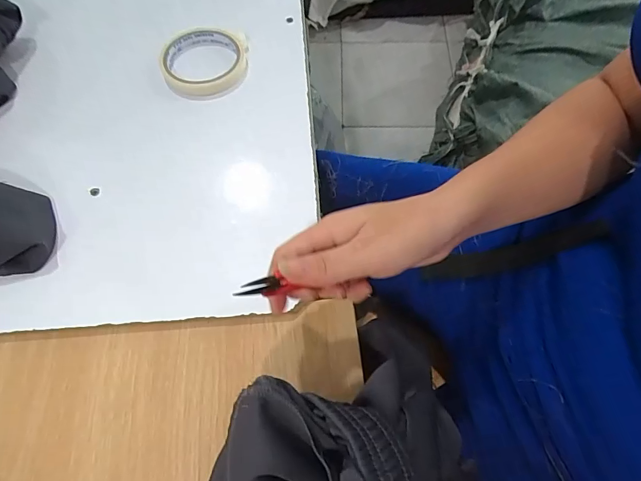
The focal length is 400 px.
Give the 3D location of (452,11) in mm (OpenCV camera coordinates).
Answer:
(522, -908, 1578)

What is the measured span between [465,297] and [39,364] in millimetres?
379

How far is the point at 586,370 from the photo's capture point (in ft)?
0.888

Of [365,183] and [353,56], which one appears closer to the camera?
[365,183]

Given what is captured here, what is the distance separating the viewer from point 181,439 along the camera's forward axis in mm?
308

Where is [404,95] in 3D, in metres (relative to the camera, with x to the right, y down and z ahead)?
(0.314, -0.542, 1.489)

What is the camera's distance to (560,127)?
0.308 m

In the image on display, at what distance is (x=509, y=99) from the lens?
90.9 centimetres

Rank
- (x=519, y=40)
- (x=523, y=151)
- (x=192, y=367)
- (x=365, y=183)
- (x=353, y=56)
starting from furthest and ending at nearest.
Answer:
(x=353, y=56)
(x=519, y=40)
(x=365, y=183)
(x=192, y=367)
(x=523, y=151)

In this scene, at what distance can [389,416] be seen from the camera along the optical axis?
0.848 feet

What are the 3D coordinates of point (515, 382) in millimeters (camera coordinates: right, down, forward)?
(154, 112, 315)

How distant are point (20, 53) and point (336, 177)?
399 mm

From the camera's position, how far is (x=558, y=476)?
0.293 m

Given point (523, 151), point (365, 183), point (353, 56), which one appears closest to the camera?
point (523, 151)

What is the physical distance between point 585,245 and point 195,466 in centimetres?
32.8

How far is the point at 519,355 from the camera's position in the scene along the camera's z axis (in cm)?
31.7

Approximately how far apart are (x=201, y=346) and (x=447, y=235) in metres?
0.218

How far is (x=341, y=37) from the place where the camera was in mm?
1496

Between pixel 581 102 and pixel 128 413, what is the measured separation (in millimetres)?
433

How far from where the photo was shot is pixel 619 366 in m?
0.250

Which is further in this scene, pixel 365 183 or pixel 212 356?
pixel 365 183

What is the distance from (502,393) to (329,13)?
1.517 m
